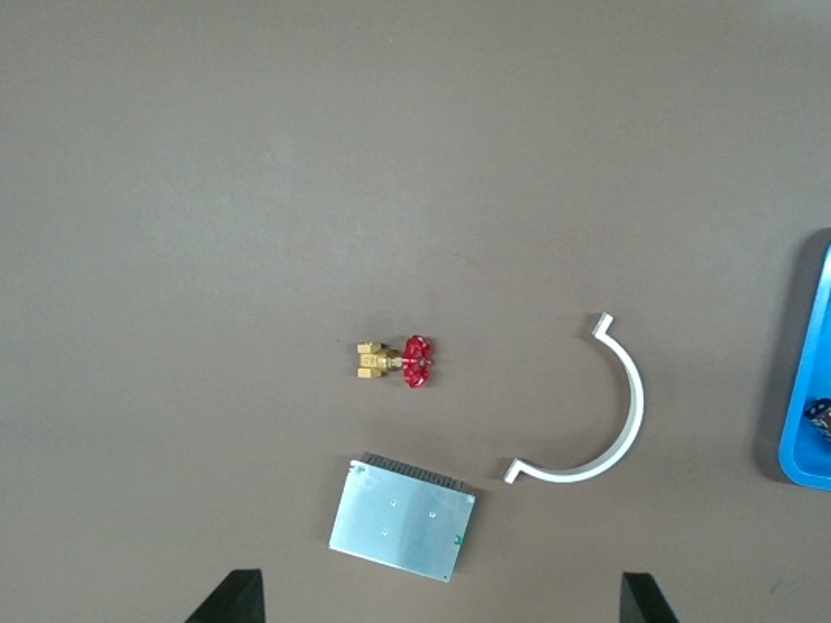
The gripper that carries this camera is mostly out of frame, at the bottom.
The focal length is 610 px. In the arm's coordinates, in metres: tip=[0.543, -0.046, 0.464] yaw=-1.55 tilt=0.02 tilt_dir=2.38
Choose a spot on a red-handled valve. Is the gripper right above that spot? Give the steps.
Red-handled valve: at (417, 355)
Spot straight below the gripper: (477, 389)
Gap right in the image ≈ -0.056 m
Gap up in the image ≈ 0.039 m
Image right, in the arm's axes = (cos(yaw), sin(yaw)) = (cos(-1.55), sin(-1.55)) = (0.021, -1.000)
Image up, in the arm's axes = (-sin(yaw), cos(yaw)) = (1.000, 0.021)
Move = gap right × image right + gap up × image up = -0.056 × (0.021, -1.000) + 0.039 × (1.000, 0.021) = (0.038, 0.057) m
Target = tip + move = (0.543, -0.046) + (0.038, 0.057) = (0.581, 0.011) m
Length of the move = √(0.038² + 0.057²) = 0.069 m
Lined up (within 0.02 m)? 0.069 ≥ 0.02, so no
